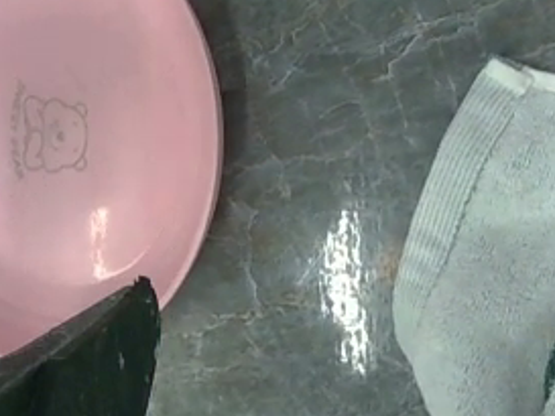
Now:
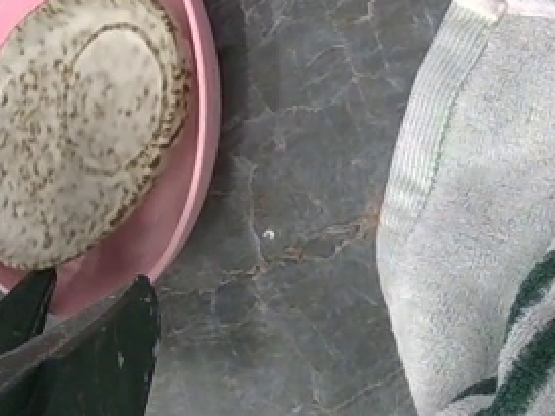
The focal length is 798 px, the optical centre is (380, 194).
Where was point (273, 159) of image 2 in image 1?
[276, 206]
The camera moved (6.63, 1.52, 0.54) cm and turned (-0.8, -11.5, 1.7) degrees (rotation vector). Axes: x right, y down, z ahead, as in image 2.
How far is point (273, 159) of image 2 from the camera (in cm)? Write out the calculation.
Same point in image 1: (276, 206)
Lens distortion: small
Corrected for the turn = (276, 206) rotated by (0.8, 11.5, -1.7) degrees = (437, 195)
Shift in x = 437 - 273 = 164 px
Pixels from centre = 437 - 380 = 57 px
Depth = (focal length * move right - pixels from centre * move ahead) / shift = (798 * 6.63 - 57 * 0.54) / 164 = (5290.74 - 30.78) / 164 = 5259.96 / 164 = 32.1 cm
